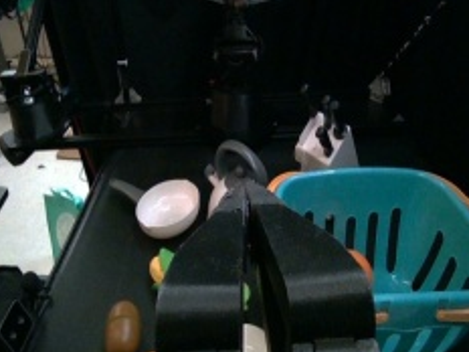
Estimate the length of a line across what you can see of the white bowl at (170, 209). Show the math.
Actual span: about 11.5 cm
Edge pixels: (138, 223), (198, 194)
Span in pixels = sqrt((198 - 138)^2 + (223 - 194)^2) = 67 px
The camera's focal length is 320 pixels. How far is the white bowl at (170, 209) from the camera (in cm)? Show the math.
Distance from the camera = focal length * actual span / span in pixels = 320 * 11.5 / 67 = 54.9 cm
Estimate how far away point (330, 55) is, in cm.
91.9
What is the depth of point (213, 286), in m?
0.08
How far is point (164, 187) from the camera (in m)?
0.64
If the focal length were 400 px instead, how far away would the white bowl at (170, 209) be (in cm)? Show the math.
Distance from the camera = focal length * actual span / span in pixels = 400 * 11.5 / 67 = 68.7 cm
